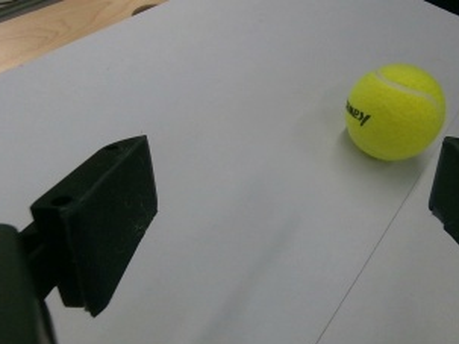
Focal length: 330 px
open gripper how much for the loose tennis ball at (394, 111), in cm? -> 6.2 centimetres.
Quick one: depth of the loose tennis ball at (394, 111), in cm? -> 20.4 centimetres.
